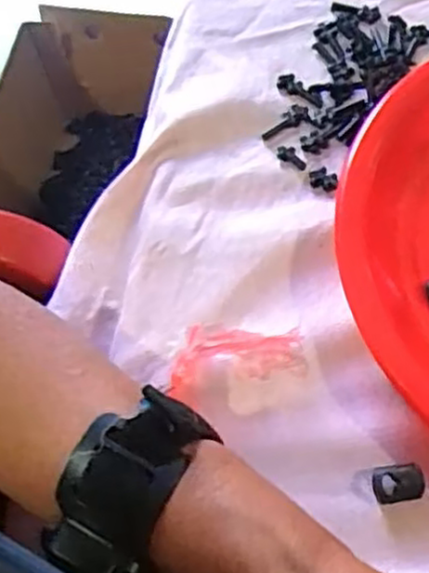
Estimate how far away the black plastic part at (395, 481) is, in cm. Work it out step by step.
Edges: (371, 484), (425, 484)
Real size ≈ 2.2 cm
Size in the image = 425 - 371 = 54 px
Focal length ≈ 720 px
Distance from the camera = focal length · real size / size in the image = 720 · 2.2 / 54 = 29.3 cm
